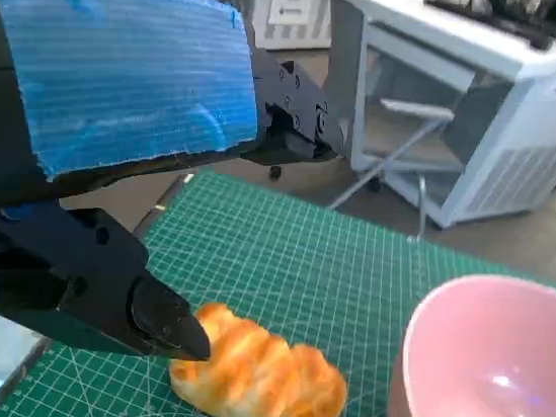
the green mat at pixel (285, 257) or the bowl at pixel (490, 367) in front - The bowl.
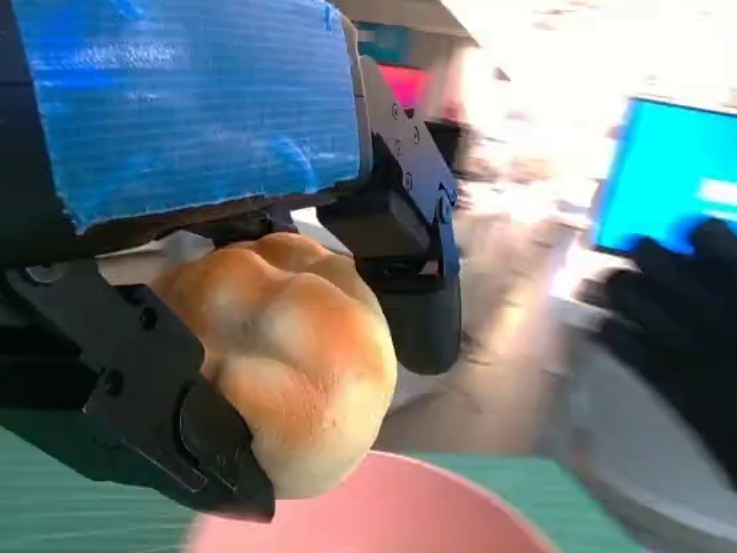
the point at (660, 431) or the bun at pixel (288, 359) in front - The bun at pixel (288, 359).
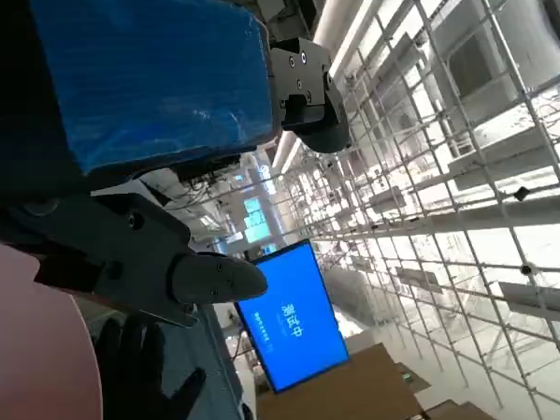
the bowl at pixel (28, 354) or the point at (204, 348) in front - The bowl at pixel (28, 354).
